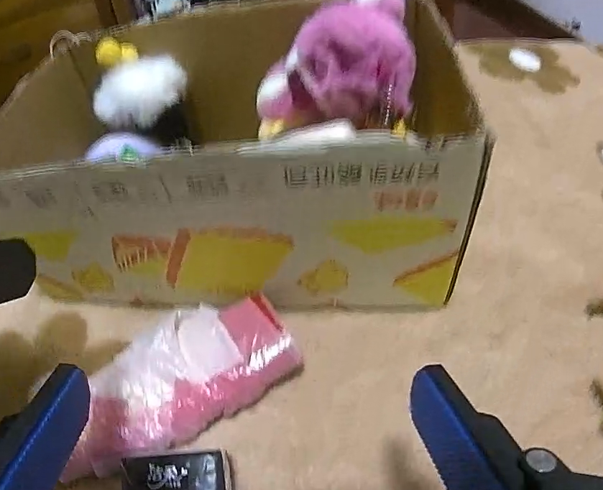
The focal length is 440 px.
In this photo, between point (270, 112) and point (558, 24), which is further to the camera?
point (558, 24)

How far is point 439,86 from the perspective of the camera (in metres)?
0.21

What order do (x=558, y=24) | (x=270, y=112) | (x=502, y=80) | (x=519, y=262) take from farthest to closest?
1. (x=558, y=24)
2. (x=502, y=80)
3. (x=519, y=262)
4. (x=270, y=112)

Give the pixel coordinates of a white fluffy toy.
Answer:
(138, 88)

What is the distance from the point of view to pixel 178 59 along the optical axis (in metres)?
0.27

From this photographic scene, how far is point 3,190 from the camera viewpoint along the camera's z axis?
17.0 centimetres

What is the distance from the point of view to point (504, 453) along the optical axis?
0.246 feet

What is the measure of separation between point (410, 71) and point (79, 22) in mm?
1330

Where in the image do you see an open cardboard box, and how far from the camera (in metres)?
(253, 232), 0.186 metres

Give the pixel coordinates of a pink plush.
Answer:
(346, 59)

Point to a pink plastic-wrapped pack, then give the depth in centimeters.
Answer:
(181, 383), 18.8 centimeters

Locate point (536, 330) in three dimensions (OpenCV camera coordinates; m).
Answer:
(0.125, 0.044, 0.207)

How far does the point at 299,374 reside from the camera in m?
0.21

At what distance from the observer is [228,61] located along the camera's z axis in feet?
0.89

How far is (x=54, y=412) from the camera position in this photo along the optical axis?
0.268 feet

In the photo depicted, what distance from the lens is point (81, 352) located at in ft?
0.74

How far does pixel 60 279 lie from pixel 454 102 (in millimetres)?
231

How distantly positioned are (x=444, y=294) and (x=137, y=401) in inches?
6.18

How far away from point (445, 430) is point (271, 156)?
0.340 ft

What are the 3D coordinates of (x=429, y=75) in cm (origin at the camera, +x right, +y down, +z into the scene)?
(7.5, -9.7, 23.5)

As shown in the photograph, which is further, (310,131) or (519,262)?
(519,262)
